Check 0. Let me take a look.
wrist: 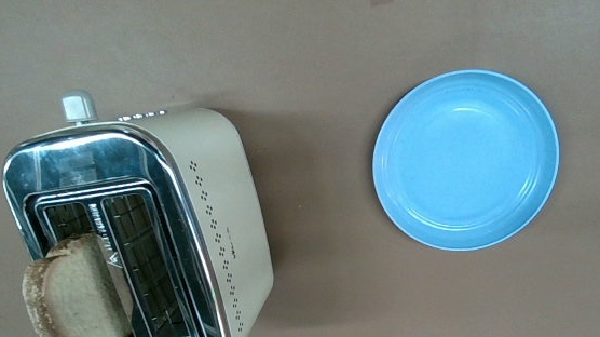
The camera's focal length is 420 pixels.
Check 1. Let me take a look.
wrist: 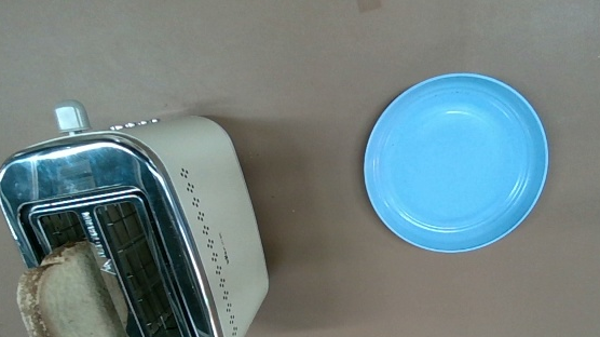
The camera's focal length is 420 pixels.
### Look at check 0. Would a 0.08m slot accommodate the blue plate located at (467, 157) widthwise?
Nope.

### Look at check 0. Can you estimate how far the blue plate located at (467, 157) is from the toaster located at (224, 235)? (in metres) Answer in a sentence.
Measured point to point, the toaster located at (224, 235) and the blue plate located at (467, 157) are 0.275m apart.

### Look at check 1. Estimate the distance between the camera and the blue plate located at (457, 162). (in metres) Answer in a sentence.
The distance between the lens and the blue plate located at (457, 162) is 0.472m.

